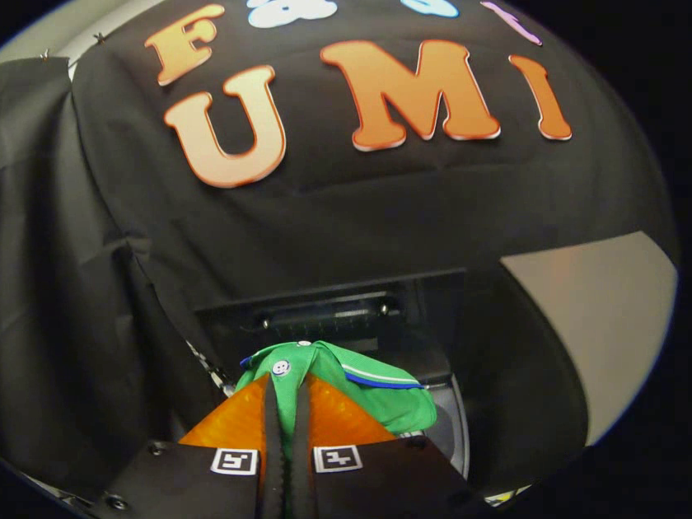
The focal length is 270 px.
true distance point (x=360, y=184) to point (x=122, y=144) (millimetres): 749
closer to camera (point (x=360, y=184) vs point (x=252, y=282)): point (x=360, y=184)
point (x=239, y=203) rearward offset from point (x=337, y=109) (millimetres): 119
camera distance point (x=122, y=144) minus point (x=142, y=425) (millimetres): 92
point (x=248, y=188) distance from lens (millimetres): 613
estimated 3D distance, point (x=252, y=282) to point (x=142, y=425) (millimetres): 638
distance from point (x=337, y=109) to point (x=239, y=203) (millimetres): 369
